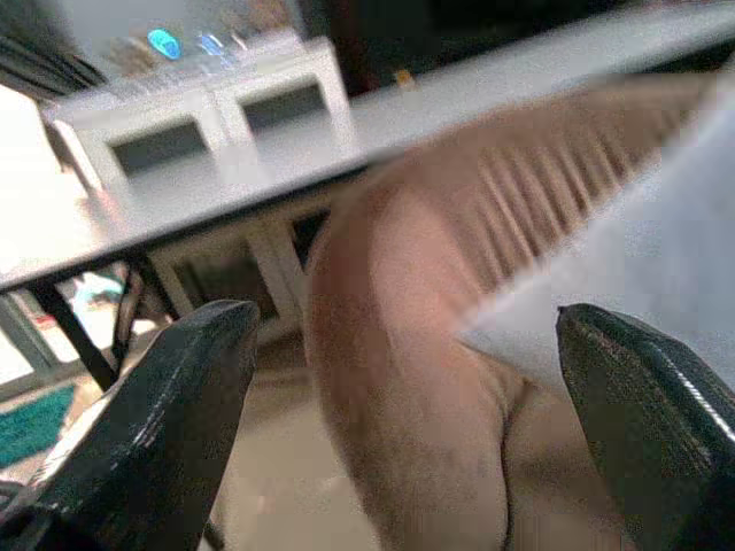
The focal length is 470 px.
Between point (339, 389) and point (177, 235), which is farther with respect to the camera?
point (177, 235)

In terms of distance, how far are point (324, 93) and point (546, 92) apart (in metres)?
0.664

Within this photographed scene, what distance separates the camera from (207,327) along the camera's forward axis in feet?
0.261

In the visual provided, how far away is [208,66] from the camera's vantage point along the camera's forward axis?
115.7 cm

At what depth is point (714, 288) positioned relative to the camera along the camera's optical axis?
0.860ft

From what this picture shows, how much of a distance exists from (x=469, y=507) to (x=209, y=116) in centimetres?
110.6

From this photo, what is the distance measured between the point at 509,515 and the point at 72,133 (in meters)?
1.204

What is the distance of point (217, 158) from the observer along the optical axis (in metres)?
1.062

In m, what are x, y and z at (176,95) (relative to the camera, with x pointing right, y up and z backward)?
(-0.484, 0.443, -1.146)

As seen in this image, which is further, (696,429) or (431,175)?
(431,175)

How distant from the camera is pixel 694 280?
26.6cm

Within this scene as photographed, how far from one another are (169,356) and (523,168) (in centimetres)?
64.5

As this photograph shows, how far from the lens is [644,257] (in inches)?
10.86

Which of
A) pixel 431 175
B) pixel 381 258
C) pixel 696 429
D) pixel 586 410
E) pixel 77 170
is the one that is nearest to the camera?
pixel 696 429

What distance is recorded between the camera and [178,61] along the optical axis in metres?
1.333

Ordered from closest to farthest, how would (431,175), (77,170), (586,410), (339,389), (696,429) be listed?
(696,429), (586,410), (339,389), (431,175), (77,170)

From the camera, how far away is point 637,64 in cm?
83.4

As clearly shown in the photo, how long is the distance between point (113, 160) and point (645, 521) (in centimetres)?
132.8

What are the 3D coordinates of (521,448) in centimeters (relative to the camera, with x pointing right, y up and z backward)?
(18.5, -21.4, -58.7)

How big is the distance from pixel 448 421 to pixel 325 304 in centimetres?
16.7

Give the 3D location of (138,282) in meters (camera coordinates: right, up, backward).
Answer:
(-0.430, -0.012, -0.857)

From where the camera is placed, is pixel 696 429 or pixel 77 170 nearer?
pixel 696 429

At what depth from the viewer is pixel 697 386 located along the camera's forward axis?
0.219 ft
